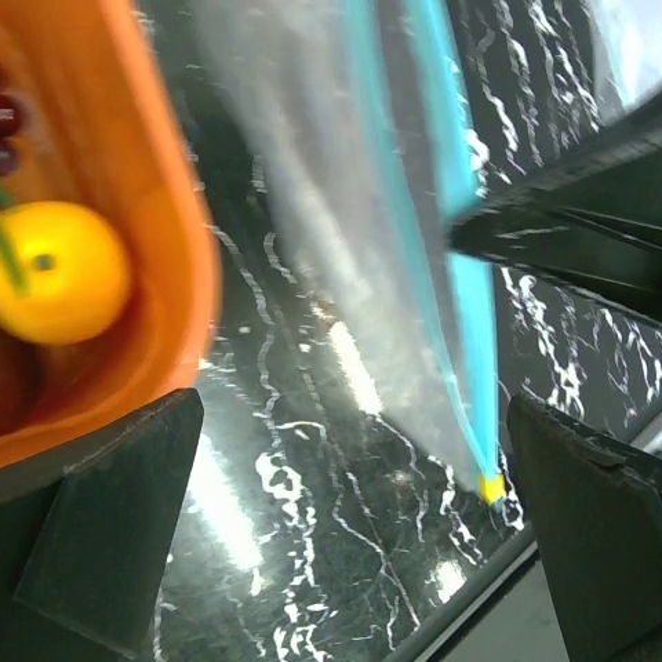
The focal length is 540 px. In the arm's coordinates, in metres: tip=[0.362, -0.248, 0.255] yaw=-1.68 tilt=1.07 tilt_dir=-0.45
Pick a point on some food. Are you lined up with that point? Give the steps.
Food: at (72, 254)
Going straight down, the gripper lands at: (165, 395)
Offset right in the picture ~ -0.065 m
Offset up in the picture ~ 0.059 m
Picture right, in the arm's axes = (cos(yaw), sin(yaw)) = (cos(-1.68), sin(-1.68)) = (-0.109, -0.994)
Picture up, in the arm's axes = (-sin(yaw), cos(yaw)) = (0.994, -0.109)
Move = offset right * picture right + offset up * picture up = -0.065 * (-0.109, -0.994) + 0.059 * (0.994, -0.109) = (0.066, 0.058) m
Goal = tip + move = (0.362, -0.248) + (0.066, 0.058) = (0.428, -0.190) m
Distance to move = sqrt(0.066**2 + 0.058**2) = 0.088 m
Lined up (within 0.02 m)? 0.088 >= 0.02, so no
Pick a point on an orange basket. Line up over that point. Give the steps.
Orange basket: at (99, 145)
Going straight down, the gripper lands at: (165, 395)
Offset right in the picture ~ -0.055 m
Offset up in the picture ~ 0.119 m
Picture right, in the arm's axes = (cos(yaw), sin(yaw)) = (cos(-1.68), sin(-1.68)) = (-0.109, -0.994)
Picture up, in the arm's axes = (-sin(yaw), cos(yaw)) = (0.994, -0.109)
Move = offset right * picture right + offset up * picture up = -0.055 * (-0.109, -0.994) + 0.119 * (0.994, -0.109) = (0.124, 0.042) m
Goal = tip + move = (0.362, -0.248) + (0.124, 0.042) = (0.486, -0.206) m
Distance to move = sqrt(0.124**2 + 0.042**2) = 0.131 m
Lined up before moving (within 0.02 m)? 0.131 >= 0.02, so no
